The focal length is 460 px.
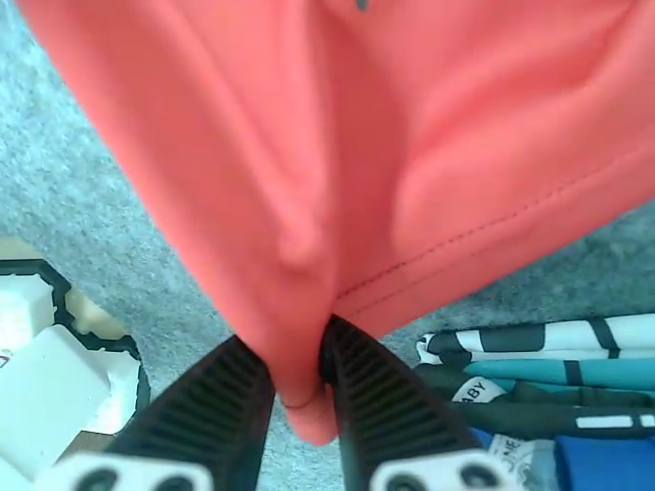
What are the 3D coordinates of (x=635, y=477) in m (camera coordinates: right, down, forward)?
(0.068, 0.053, 0.105)

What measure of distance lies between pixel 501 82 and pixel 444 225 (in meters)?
0.04

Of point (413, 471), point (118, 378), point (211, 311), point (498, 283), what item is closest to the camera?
point (413, 471)

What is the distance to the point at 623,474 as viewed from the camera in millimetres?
107

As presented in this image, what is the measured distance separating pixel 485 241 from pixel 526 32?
5.5 centimetres

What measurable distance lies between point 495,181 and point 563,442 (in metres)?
0.07

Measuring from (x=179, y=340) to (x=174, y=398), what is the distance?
0.444 feet

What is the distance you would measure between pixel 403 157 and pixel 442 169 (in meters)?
0.01

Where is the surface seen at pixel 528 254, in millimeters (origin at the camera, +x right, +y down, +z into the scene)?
(56, 2, 136)

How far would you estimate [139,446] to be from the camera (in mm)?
79

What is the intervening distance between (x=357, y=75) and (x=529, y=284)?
0.09 metres

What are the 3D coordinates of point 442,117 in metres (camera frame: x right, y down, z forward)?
(0.028, -0.035, 0.125)

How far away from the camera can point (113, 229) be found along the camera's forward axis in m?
0.19

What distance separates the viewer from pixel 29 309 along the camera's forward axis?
21.3 centimetres

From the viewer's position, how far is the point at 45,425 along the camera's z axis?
0.21m

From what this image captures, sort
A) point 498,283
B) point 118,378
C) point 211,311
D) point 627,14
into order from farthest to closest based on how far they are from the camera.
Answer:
point 118,378, point 211,311, point 498,283, point 627,14

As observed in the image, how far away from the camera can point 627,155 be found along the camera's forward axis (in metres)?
0.12

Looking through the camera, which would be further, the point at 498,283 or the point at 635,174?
the point at 498,283

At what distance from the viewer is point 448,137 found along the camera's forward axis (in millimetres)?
126

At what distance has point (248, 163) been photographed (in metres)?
0.14

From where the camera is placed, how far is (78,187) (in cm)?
18.4

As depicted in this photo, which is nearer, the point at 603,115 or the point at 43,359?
the point at 603,115
